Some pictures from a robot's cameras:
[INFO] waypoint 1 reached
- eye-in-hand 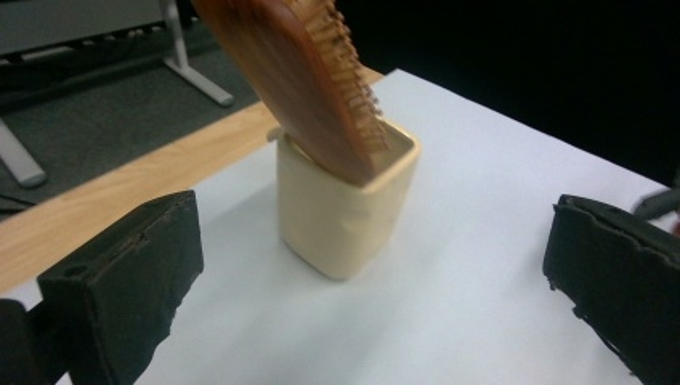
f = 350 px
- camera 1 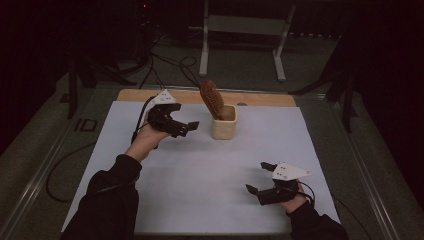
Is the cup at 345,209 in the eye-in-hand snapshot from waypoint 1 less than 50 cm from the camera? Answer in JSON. {"answer": true}
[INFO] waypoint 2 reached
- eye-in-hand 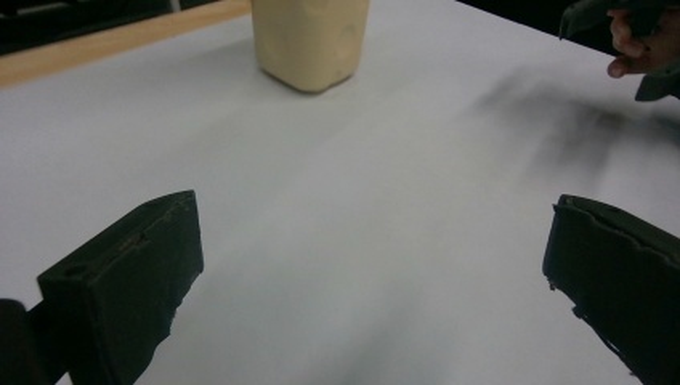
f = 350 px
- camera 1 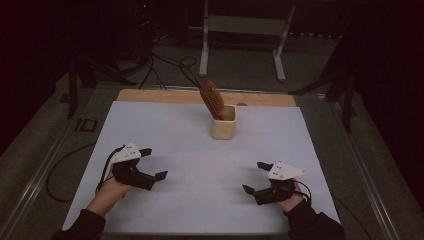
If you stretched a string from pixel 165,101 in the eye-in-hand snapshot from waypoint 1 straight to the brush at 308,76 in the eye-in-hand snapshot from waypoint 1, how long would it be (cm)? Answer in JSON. {"answer_cm": 157.8}
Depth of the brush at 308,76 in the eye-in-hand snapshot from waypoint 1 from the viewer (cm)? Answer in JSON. {"answer_cm": 13.8}
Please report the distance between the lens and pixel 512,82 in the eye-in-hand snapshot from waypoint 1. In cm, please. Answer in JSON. {"answer_cm": 103.4}
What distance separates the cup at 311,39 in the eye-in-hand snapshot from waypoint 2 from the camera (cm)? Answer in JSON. {"answer_cm": 28.0}
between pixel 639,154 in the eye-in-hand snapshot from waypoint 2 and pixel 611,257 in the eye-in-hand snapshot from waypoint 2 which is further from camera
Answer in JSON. {"answer": "pixel 639,154 in the eye-in-hand snapshot from waypoint 2"}
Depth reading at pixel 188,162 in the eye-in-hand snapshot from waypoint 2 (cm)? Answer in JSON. {"answer_cm": 24.8}
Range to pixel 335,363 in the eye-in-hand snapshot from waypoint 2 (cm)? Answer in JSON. {"answer_cm": 16.9}
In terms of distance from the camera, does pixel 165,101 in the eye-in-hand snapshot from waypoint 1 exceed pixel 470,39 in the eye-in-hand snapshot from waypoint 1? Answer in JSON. {"answer": true}
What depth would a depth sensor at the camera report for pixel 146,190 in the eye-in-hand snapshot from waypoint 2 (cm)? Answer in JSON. {"answer_cm": 22.7}
